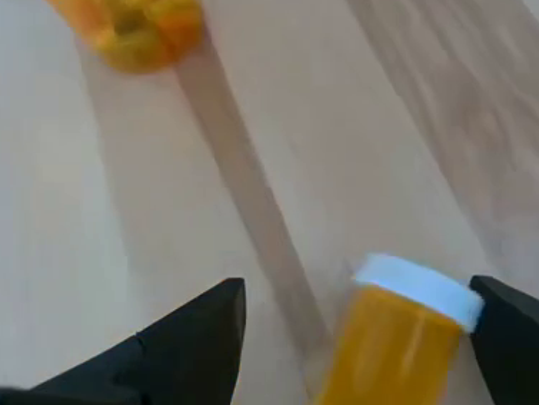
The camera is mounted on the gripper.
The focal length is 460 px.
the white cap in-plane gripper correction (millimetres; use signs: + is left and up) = [-4, +12]
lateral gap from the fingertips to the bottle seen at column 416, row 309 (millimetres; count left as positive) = -9
